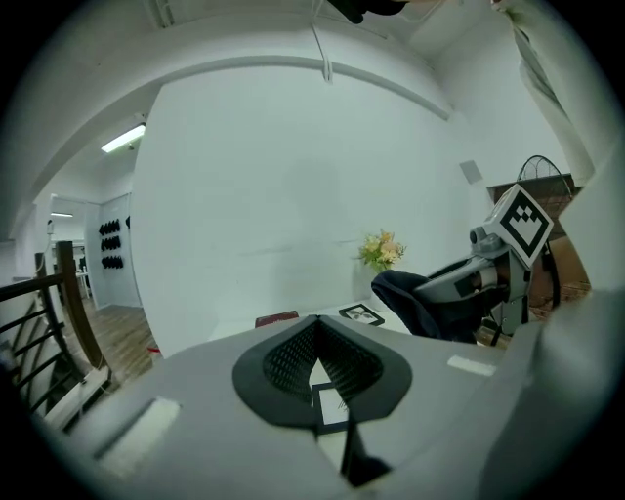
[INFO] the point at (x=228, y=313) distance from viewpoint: 52.6 cm
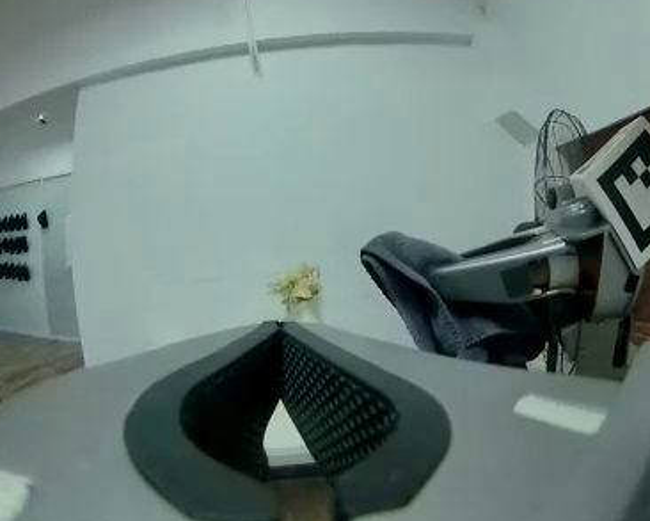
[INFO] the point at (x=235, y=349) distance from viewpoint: 8.9 cm
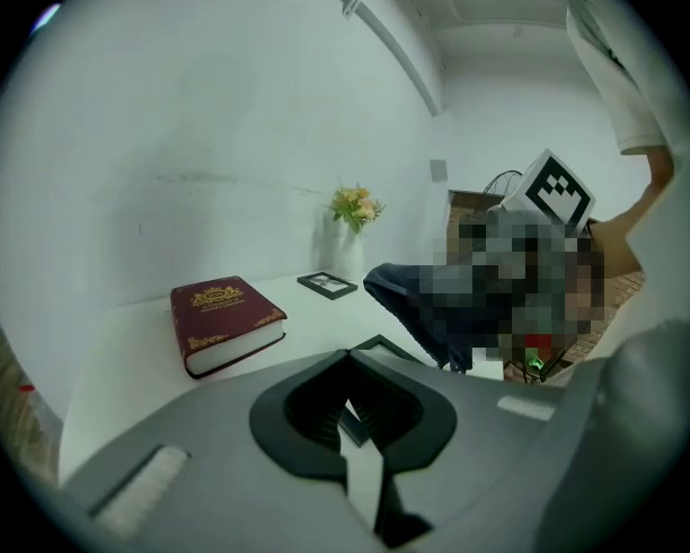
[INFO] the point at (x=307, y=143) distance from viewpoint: 45.2 cm
